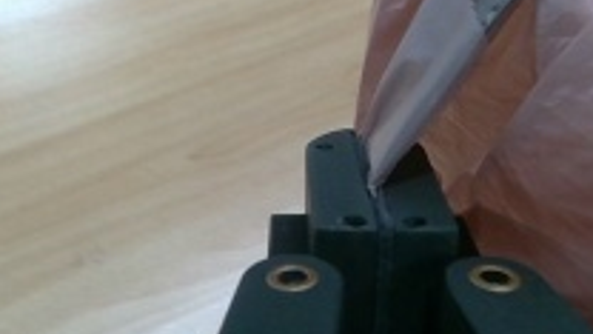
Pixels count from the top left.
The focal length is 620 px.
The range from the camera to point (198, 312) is 300mm.
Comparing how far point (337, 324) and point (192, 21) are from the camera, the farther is point (192, 21).
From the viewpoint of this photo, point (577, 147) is 93mm away.
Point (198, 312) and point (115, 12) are 211mm apart.
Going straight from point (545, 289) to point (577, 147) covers 30mm.
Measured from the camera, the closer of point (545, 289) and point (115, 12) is point (545, 289).
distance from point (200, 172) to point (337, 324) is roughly 286mm
